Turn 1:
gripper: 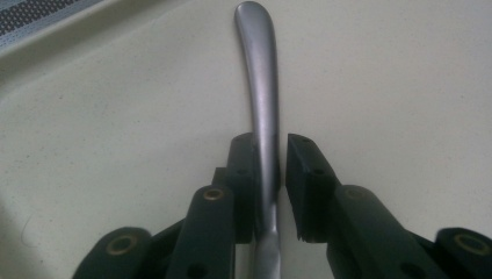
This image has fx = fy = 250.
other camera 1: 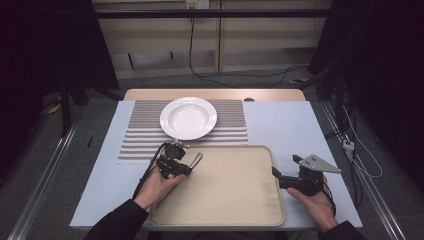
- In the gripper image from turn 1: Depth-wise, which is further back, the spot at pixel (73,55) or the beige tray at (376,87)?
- I think the beige tray at (376,87).
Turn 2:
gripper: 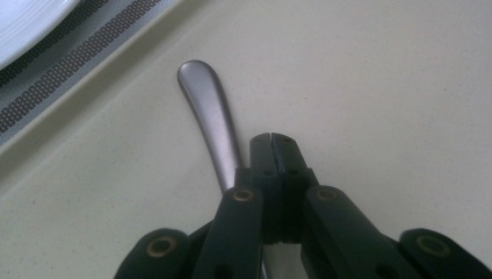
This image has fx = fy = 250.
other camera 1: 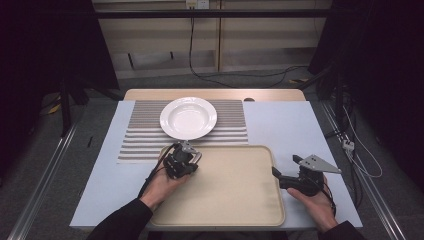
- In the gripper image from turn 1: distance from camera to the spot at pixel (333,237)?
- 70 millimetres.
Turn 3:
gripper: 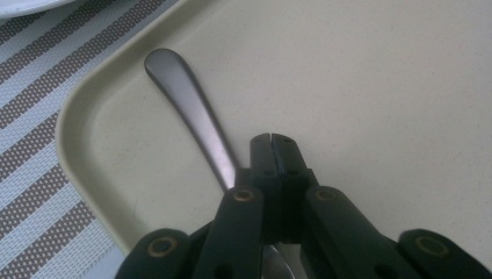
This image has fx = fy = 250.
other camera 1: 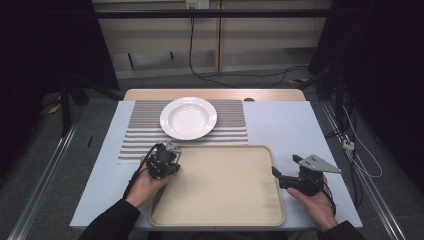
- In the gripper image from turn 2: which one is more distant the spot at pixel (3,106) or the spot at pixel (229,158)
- The more distant is the spot at pixel (3,106).
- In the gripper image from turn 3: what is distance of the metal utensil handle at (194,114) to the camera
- The depth is 118 millimetres.
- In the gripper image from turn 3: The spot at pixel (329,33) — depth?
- Approximately 129 millimetres.
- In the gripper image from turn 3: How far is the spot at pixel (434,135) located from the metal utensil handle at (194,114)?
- That's roughly 112 millimetres.
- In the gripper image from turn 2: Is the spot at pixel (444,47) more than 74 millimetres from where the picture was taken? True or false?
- true
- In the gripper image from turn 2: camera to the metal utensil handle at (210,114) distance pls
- Approximately 118 millimetres.
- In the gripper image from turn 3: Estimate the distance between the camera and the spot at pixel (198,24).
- Somewhere near 131 millimetres.
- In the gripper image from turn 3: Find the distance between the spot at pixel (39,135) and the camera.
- The spot at pixel (39,135) sits about 125 millimetres away.
